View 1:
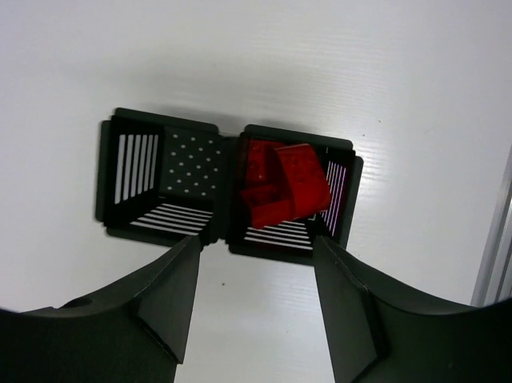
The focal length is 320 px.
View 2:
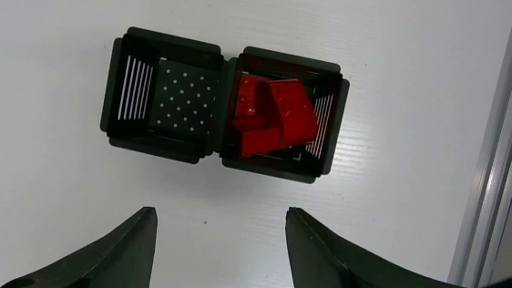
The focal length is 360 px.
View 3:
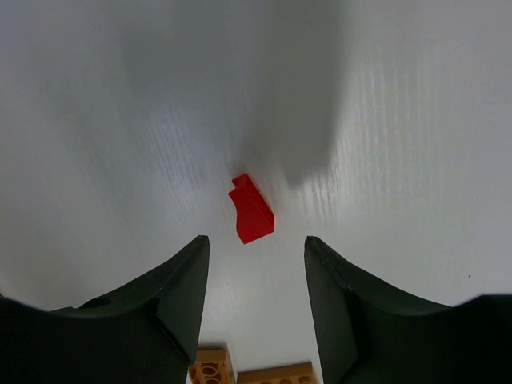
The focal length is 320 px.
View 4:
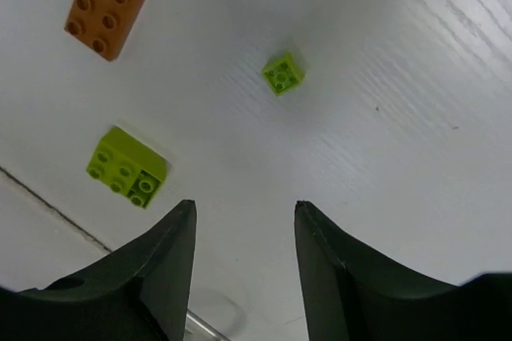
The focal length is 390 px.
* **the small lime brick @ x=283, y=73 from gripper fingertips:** 80 mm
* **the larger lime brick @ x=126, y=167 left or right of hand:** left
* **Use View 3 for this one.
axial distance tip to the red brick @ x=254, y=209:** 22 mm
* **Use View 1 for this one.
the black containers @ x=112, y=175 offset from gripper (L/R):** left 100 mm
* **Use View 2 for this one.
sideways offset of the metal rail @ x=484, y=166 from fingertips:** right 262 mm
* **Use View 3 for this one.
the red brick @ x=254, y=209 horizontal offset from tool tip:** left 1 mm
